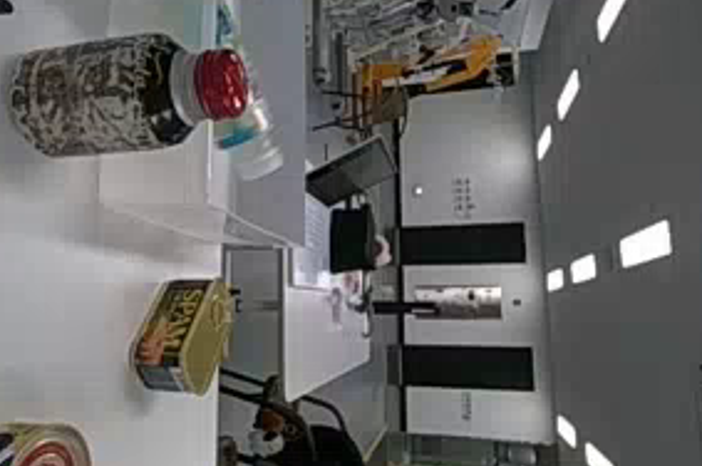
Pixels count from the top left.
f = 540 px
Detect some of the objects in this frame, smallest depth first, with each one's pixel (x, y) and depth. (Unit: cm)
dark bottle with red cap: [132, 92], 28.9 cm
yellow spam can: [179, 343], 42.2 cm
computer monitor: [368, 164], 135.3 cm
black office chair: [353, 231], 163.4 cm

